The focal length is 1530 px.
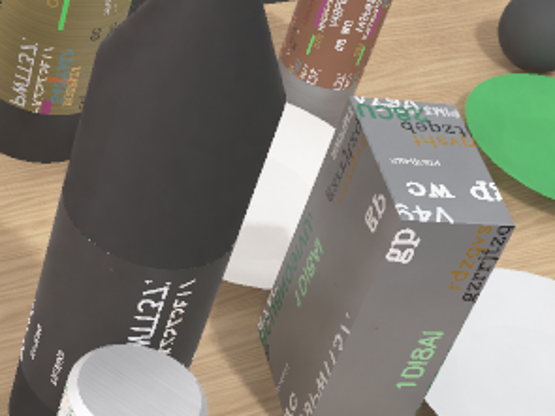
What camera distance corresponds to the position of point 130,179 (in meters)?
0.676

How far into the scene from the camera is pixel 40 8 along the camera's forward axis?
912 mm

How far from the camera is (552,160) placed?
1148 millimetres

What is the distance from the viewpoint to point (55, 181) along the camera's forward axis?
38.41 inches

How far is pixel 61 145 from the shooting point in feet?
3.220

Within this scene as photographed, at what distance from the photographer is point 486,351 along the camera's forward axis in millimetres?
964
